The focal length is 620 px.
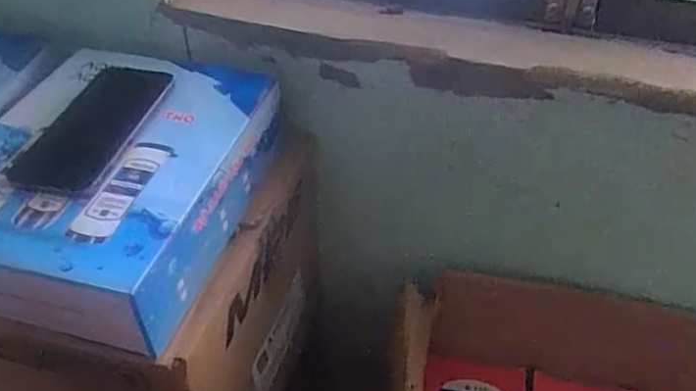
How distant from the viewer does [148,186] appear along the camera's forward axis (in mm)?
484

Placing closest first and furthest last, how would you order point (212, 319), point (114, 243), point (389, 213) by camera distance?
point (114, 243)
point (212, 319)
point (389, 213)

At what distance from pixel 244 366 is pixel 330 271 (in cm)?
18.1

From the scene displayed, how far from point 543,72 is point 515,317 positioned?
0.310m

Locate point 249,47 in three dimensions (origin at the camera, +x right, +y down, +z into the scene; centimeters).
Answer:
(-9.7, -14.6, 60.8)

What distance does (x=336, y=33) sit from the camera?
57.3cm

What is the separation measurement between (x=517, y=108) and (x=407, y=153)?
123mm

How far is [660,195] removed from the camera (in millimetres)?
575

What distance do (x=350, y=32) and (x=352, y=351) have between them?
359 millimetres

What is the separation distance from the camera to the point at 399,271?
0.707 m

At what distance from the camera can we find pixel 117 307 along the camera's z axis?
422 millimetres

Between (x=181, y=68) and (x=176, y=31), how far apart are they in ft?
0.181

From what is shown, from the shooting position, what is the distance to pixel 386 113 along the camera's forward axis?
24.01 inches

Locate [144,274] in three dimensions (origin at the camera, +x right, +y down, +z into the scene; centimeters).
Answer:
(-13.8, 5.4, 42.0)

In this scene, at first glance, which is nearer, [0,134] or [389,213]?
[0,134]

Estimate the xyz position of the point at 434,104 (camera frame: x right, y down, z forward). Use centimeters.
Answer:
(8.2, -8.7, 58.6)

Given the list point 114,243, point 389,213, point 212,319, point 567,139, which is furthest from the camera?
point 389,213

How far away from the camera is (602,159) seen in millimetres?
569

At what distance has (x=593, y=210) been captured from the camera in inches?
23.92

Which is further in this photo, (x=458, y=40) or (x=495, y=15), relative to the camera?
(x=495, y=15)

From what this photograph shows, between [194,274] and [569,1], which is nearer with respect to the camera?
[194,274]

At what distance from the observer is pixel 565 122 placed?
1.817ft

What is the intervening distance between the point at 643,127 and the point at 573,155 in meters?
0.065
